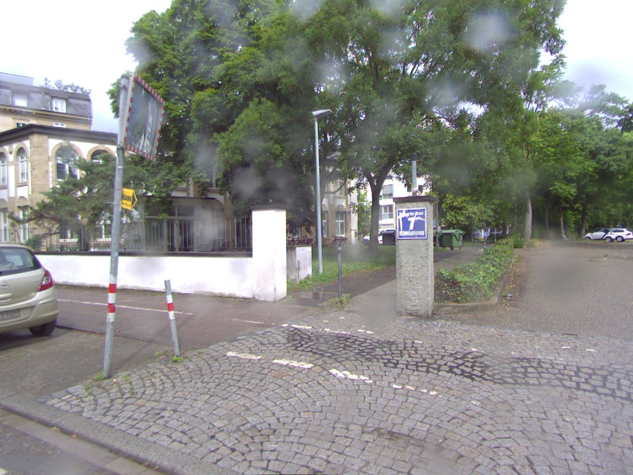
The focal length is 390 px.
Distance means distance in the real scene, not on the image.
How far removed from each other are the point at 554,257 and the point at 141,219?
22714 millimetres

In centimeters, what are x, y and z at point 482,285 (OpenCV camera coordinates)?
(304, 85, 734)

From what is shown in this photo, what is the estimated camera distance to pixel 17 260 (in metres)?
5.32

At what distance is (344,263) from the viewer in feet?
43.7

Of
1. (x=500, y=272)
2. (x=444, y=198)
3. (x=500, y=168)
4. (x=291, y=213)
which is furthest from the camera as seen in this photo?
(x=444, y=198)

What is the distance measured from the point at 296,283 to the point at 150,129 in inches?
225

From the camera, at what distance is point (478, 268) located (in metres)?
8.03

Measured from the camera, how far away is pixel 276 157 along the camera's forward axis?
15144mm

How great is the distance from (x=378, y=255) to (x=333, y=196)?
20.2 meters

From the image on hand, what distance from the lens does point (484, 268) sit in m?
8.36

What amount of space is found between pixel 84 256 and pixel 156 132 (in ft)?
26.5

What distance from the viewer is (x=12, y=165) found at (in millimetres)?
23664

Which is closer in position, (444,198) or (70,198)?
(70,198)

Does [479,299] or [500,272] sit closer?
[479,299]

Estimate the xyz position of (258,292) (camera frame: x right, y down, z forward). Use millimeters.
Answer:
(-1204, 1096, 8040)

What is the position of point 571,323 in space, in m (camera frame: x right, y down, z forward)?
(3.67, 1.20, 5.83)

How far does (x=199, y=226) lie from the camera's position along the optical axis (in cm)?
2635

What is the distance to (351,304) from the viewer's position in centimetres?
727

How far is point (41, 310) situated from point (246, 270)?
3.76m

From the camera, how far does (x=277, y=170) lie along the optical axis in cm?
1663

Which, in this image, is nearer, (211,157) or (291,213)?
(291,213)

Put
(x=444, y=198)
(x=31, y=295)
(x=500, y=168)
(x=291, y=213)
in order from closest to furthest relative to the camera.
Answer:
(x=31, y=295) < (x=500, y=168) < (x=291, y=213) < (x=444, y=198)

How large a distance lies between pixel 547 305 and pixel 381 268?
215 inches
